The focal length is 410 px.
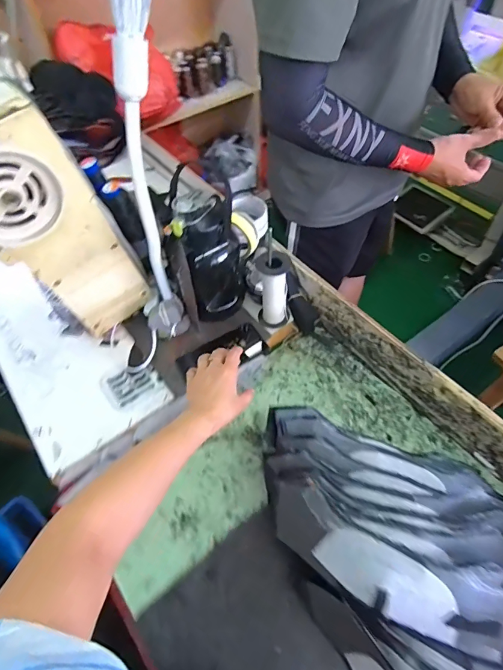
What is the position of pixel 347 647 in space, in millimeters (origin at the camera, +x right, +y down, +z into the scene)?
(109, 355, 461)

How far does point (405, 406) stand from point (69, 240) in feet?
1.929

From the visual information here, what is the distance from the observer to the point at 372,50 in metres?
0.605

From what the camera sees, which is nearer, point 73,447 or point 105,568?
point 105,568

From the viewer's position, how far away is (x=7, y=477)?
4.397 ft

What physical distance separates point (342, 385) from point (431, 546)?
0.315 meters

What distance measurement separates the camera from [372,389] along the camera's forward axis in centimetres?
71.0

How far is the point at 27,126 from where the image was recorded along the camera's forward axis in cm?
43.5

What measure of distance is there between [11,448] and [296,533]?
46.74 inches

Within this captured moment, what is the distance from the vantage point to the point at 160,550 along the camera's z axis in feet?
1.880

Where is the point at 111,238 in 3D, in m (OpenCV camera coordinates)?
(-0.217, -0.150, 0.629)

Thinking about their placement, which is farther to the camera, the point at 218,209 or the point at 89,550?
the point at 218,209

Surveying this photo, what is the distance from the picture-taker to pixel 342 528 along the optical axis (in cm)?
46.2

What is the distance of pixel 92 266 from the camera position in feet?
2.110

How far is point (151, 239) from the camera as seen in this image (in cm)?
58.1

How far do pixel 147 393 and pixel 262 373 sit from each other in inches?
8.08

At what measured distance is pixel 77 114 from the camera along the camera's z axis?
114.5 cm

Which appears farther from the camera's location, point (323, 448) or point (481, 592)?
point (323, 448)

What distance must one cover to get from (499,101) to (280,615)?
0.879 metres

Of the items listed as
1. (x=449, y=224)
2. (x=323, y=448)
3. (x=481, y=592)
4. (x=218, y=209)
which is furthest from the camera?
(x=449, y=224)

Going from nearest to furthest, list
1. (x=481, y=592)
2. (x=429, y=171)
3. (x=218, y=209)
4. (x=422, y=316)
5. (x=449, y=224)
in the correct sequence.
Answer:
(x=481, y=592) < (x=218, y=209) < (x=429, y=171) < (x=422, y=316) < (x=449, y=224)

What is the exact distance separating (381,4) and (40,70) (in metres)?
1.147

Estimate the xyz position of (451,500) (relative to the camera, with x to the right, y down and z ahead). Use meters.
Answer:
(0.243, 0.201, 0.493)
